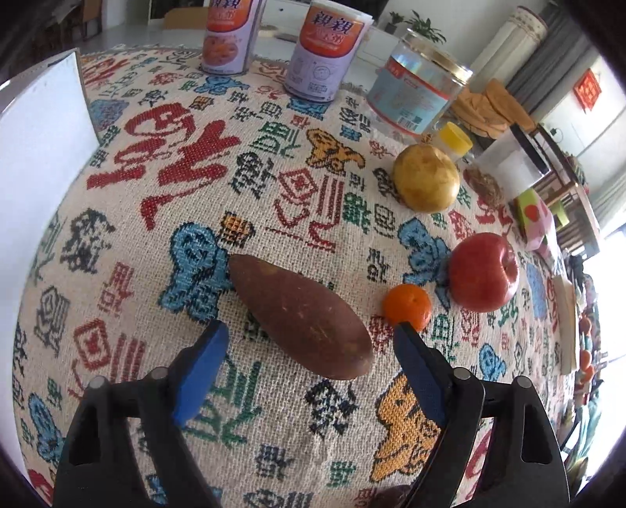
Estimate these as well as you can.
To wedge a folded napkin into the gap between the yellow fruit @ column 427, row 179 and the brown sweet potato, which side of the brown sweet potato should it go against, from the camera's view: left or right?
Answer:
right
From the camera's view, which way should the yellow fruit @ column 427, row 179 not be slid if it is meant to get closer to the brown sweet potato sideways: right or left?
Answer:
right
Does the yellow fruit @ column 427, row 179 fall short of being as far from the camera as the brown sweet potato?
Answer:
no
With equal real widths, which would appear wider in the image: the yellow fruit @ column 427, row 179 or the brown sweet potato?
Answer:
the brown sweet potato
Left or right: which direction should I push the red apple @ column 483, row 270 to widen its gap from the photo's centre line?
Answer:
right
